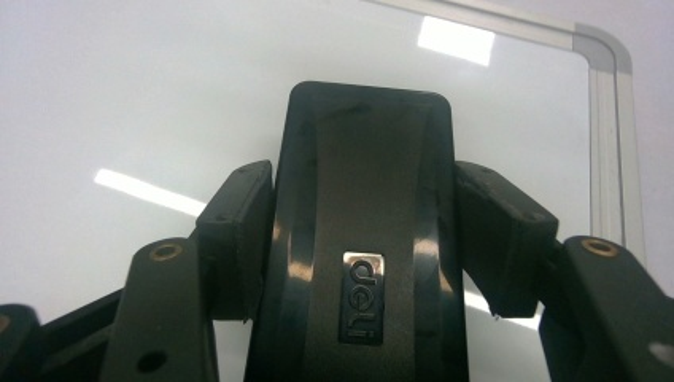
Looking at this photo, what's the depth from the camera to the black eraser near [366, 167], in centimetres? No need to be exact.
9
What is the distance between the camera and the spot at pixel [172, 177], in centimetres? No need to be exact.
13
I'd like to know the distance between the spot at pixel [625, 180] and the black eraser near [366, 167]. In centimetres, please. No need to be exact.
11
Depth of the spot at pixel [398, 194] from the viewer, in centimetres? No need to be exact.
9
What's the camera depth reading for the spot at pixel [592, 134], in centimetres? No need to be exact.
14
